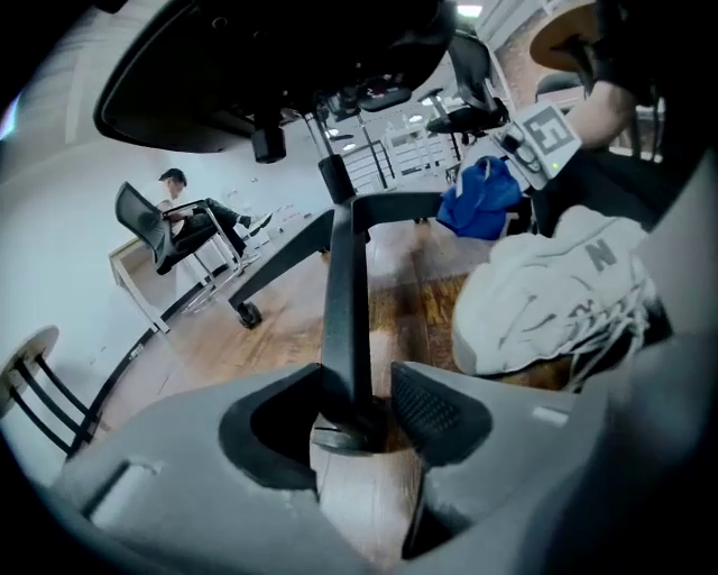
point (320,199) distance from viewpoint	364 cm
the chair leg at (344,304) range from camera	14 cm
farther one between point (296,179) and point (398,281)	Point (296,179)
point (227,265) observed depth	203 cm
